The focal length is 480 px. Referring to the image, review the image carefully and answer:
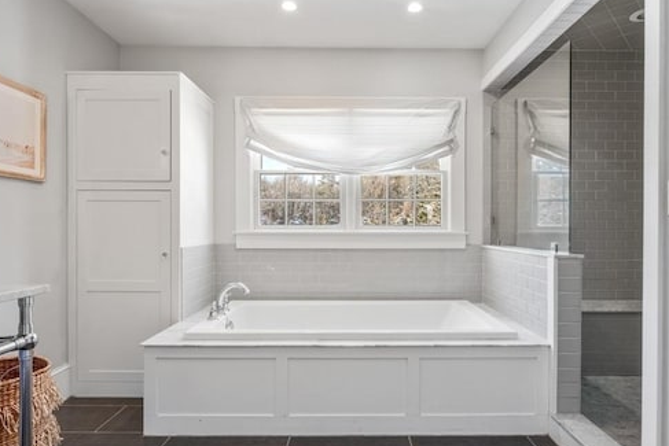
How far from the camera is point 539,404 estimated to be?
2.45 metres

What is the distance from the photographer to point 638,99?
3532 mm

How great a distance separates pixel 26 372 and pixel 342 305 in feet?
6.76

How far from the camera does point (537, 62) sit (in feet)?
9.85

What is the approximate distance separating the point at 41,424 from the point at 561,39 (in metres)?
3.31

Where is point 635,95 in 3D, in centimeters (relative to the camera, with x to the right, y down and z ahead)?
(228, -97, 354)

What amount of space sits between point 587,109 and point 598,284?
1319mm

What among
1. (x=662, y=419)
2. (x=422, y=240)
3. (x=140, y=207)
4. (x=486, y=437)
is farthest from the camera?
(x=422, y=240)

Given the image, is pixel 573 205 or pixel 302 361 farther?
pixel 573 205

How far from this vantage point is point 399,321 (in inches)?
137

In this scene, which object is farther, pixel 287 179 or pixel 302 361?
pixel 287 179

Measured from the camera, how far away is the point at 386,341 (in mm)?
2513

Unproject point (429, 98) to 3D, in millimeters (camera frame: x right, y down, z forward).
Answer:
(722, -947, 3611)

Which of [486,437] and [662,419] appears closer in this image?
[662,419]

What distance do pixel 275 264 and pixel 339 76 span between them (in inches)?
59.6

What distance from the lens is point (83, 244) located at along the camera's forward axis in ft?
10.1

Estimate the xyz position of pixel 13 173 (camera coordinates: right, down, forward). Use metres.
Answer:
(-1.66, -0.25, 2.55)

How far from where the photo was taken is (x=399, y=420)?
2.46m

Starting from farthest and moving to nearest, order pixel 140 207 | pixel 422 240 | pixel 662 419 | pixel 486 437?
pixel 422 240, pixel 140 207, pixel 486 437, pixel 662 419

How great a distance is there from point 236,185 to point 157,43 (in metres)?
1.20

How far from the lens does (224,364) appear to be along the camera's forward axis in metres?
2.49

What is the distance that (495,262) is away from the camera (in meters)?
3.34

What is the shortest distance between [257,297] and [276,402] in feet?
4.14
